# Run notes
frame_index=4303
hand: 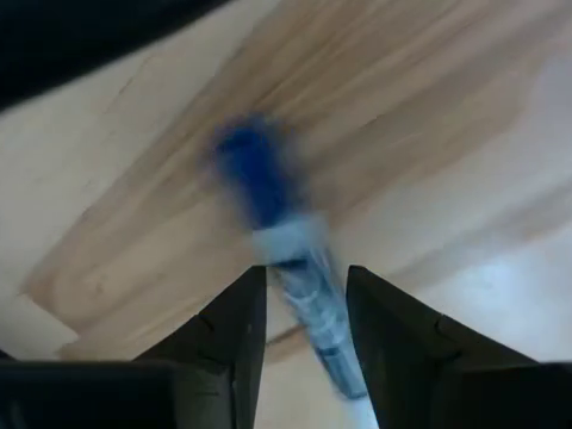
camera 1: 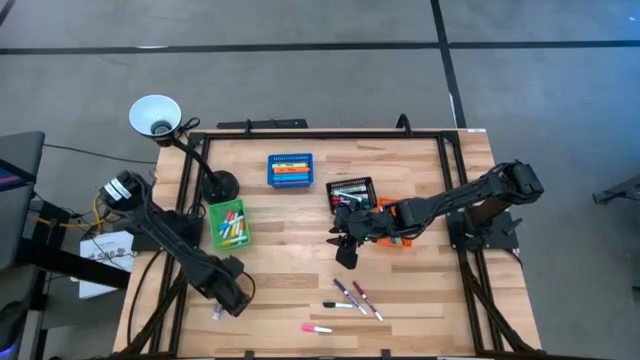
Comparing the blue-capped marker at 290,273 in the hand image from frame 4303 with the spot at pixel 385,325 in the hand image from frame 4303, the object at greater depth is the blue-capped marker at 290,273 in the hand image from frame 4303.
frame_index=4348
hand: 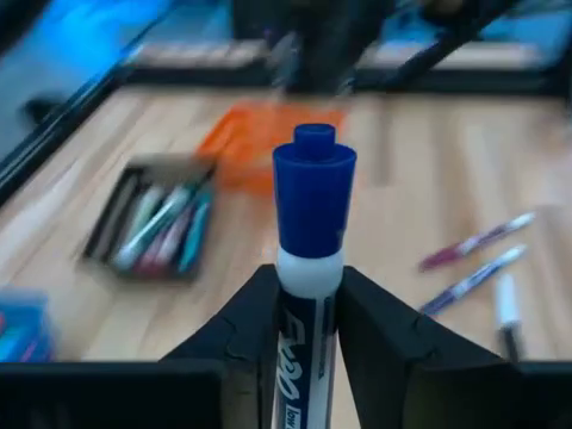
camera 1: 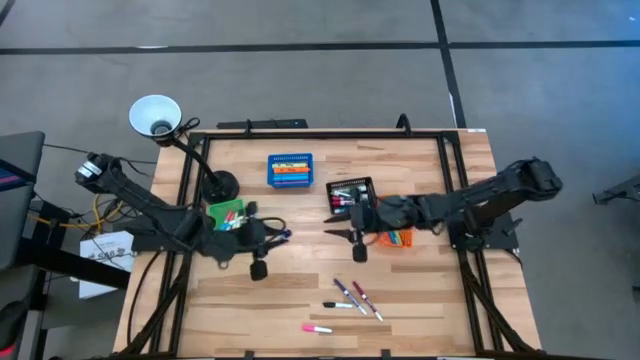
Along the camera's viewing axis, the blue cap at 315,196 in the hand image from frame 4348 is 8.1 centimetres out.
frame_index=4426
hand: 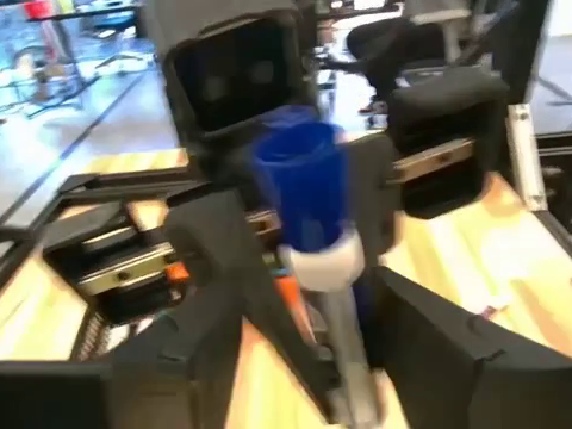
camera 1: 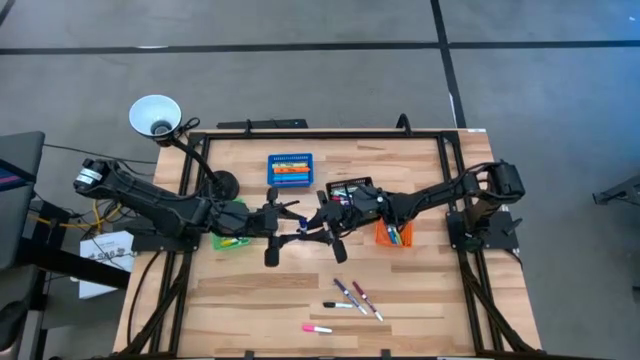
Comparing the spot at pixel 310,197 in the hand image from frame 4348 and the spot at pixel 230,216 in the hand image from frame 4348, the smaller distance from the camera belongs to the spot at pixel 310,197 in the hand image from frame 4348.
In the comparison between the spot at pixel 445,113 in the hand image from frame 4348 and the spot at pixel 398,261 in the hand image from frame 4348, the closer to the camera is the spot at pixel 398,261 in the hand image from frame 4348.
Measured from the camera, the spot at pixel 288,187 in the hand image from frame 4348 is 8.2 centimetres away.
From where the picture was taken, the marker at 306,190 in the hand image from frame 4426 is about 8.1 centimetres away.
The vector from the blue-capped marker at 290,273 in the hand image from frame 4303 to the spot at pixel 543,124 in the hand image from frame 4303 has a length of 8.2 centimetres.
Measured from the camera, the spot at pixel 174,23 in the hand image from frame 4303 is 9.1 centimetres away.
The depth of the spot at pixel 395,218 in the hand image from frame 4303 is 12.0 centimetres.
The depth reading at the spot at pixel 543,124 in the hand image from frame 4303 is 10.7 centimetres.
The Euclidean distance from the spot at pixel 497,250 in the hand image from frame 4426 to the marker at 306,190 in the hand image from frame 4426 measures 46.9 centimetres.
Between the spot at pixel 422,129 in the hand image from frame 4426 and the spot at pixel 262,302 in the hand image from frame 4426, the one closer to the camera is the spot at pixel 262,302 in the hand image from frame 4426.
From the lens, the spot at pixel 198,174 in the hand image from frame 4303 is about 11.0 centimetres away.
